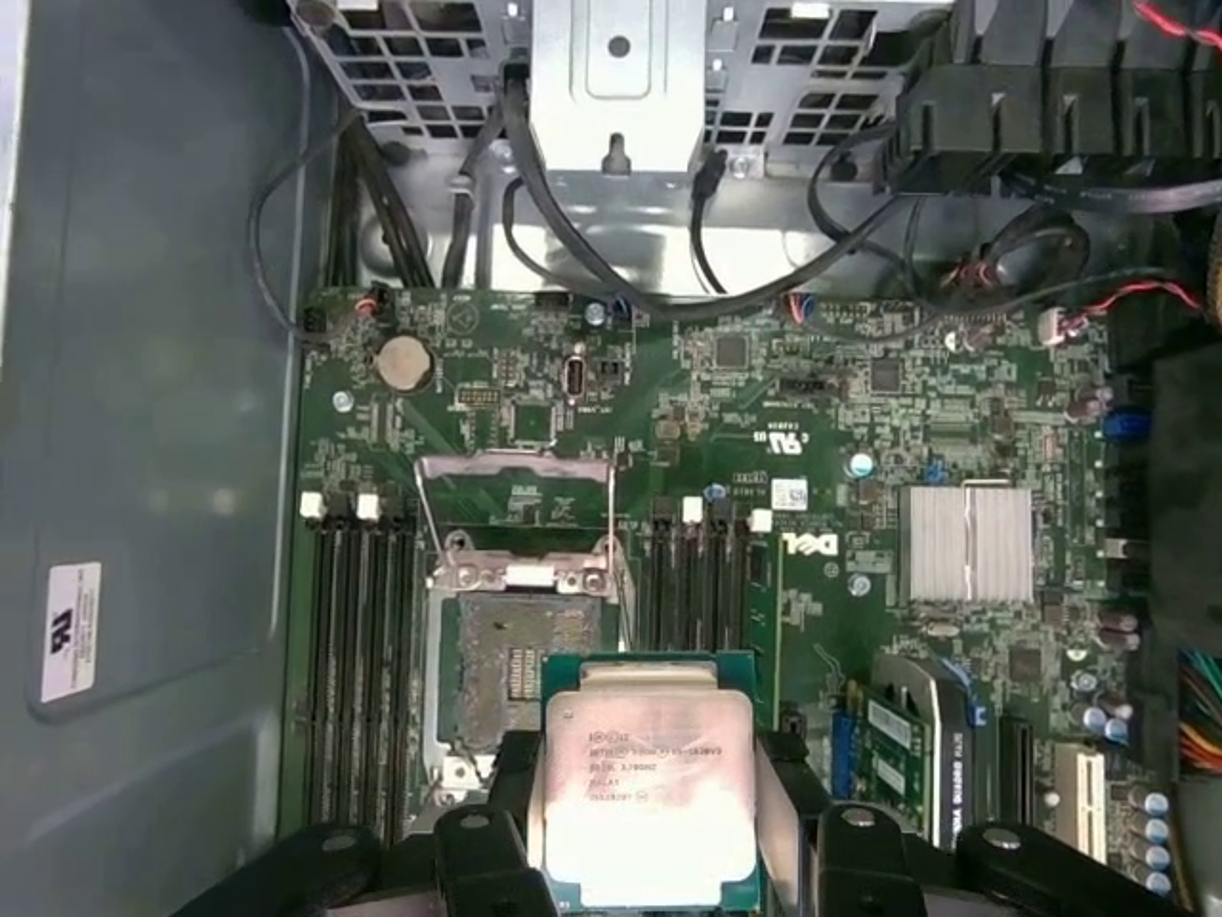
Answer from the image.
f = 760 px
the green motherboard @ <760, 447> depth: 282 mm
